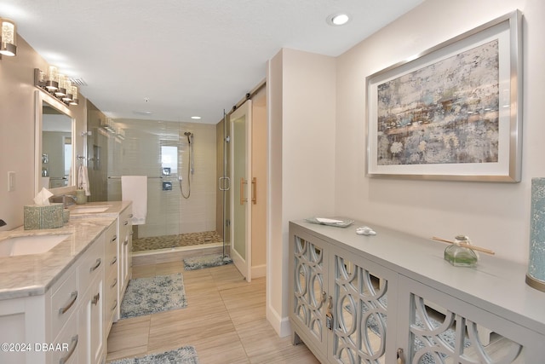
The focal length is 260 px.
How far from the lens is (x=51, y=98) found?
230 centimetres

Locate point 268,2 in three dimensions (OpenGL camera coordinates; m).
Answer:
(-0.02, 1.03, -1.48)

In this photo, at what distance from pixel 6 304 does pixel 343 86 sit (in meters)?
2.27

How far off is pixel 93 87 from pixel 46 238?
6.58ft

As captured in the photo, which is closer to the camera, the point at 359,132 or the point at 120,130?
the point at 359,132

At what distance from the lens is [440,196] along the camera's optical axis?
1.40 meters

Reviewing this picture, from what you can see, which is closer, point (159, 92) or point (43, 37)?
point (43, 37)

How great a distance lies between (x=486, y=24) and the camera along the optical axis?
1.18m

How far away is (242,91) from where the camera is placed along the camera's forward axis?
3.13 m

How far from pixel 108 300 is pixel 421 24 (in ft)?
9.16

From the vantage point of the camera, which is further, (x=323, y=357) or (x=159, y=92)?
(x=159, y=92)

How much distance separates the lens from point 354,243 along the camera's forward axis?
1384 millimetres

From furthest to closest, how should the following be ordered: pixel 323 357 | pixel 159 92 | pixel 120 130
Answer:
pixel 120 130, pixel 159 92, pixel 323 357

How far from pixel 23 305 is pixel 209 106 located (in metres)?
3.34

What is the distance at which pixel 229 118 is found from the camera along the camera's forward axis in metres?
4.02

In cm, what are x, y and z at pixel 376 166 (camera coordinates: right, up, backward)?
(73, 11, -181)

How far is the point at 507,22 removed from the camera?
1.11m

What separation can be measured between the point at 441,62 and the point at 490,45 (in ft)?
0.74

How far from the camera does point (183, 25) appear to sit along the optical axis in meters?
1.69

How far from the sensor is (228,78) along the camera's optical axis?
8.77ft

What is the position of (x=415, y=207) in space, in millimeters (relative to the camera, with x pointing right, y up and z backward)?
(855, -152, -1540)

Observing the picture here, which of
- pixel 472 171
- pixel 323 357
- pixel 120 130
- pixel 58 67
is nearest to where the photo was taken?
pixel 472 171

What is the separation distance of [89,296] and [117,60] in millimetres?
1869
